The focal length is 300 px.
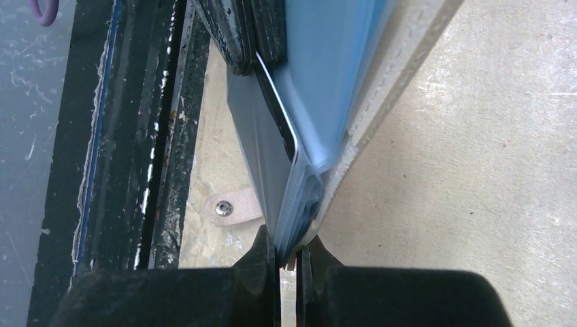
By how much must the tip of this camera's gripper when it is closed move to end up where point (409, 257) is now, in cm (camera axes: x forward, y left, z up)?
(0.7, -6.3, -2.2)

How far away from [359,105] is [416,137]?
0.11 meters

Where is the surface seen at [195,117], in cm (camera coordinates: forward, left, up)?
(23.3, 7.8, 3.9)

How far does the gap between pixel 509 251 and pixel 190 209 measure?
0.623ft

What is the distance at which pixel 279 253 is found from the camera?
0.321ft

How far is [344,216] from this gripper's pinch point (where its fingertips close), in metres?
0.04

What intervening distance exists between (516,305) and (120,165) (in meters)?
0.27

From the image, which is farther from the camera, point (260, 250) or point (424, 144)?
point (424, 144)

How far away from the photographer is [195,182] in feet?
0.69

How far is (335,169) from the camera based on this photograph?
0.07 metres

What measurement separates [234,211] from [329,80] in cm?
14.4

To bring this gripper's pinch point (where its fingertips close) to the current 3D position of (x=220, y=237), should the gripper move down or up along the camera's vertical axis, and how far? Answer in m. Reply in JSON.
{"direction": "down", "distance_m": 0.021}

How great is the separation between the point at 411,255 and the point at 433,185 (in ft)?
0.12

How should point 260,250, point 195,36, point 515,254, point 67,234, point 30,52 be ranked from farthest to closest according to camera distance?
point 30,52 → point 67,234 → point 195,36 → point 515,254 → point 260,250

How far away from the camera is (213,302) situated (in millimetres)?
31

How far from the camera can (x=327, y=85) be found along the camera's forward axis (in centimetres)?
7.1

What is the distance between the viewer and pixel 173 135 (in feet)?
0.77

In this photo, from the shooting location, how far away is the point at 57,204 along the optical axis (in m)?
0.25

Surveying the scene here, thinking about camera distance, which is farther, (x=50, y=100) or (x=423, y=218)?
(x=50, y=100)

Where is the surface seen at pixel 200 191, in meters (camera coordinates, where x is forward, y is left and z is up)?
(0.207, 0.066, -0.017)

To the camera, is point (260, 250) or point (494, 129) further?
point (494, 129)

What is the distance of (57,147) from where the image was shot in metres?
0.25

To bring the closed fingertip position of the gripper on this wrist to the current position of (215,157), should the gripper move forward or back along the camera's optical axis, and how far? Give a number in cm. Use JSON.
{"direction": "forward", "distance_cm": 5.6}

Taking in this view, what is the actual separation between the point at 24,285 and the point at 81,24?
9.29 inches

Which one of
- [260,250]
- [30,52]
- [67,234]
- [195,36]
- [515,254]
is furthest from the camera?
[30,52]

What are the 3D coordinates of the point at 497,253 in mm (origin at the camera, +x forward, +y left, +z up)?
(141, -98, -41)

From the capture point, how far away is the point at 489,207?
0.471 feet
